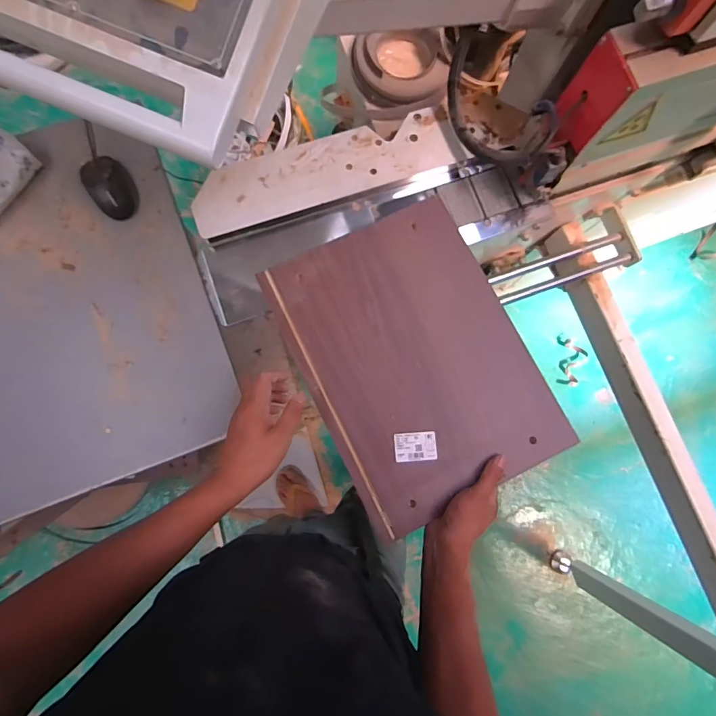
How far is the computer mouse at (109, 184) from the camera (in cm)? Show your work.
Opposite edges: (92, 158), (131, 217)
True span ≈ 11.4 cm
Span in pixels = √((131 - 92)² + (217 - 158)²) = 71 px
Focal length ≈ 420 px
Depth = focal length × true span / span in pixels = 420 × 11.4 / 71 = 67.4 cm
